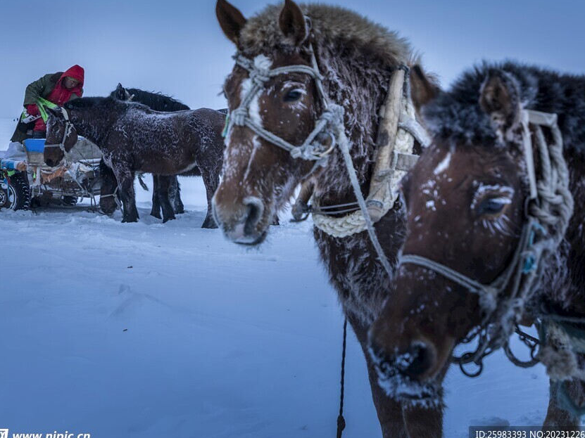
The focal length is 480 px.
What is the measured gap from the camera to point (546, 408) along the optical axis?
3.70 metres

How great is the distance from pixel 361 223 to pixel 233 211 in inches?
25.1

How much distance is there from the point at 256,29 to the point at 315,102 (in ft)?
1.57

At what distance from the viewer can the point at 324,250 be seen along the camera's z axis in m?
2.62

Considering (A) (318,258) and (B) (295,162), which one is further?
(A) (318,258)

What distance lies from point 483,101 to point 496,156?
0.16 meters

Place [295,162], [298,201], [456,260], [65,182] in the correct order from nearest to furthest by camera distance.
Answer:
[456,260]
[295,162]
[298,201]
[65,182]

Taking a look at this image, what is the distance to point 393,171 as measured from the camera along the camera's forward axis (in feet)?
7.47

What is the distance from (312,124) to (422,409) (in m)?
1.41

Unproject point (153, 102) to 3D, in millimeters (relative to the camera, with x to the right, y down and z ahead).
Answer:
(-3516, -2967, 12129)

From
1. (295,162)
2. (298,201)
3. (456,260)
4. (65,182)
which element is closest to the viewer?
(456,260)

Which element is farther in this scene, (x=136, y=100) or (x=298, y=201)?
(x=136, y=100)

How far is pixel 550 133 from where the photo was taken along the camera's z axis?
1405 mm

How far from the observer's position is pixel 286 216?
516 inches

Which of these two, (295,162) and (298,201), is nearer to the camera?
(295,162)

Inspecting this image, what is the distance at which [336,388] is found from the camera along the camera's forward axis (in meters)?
3.72

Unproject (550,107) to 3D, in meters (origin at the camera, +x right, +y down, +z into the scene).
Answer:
(0.78, -0.34, 1.42)

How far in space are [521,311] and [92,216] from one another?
33.3ft

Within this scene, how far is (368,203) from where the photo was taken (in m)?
2.32

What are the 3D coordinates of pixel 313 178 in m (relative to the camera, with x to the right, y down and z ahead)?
(0.11, -0.21, 2.43)

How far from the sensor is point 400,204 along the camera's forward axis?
2.31 metres

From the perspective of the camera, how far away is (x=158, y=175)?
10113 millimetres

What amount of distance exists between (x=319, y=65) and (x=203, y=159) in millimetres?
6790
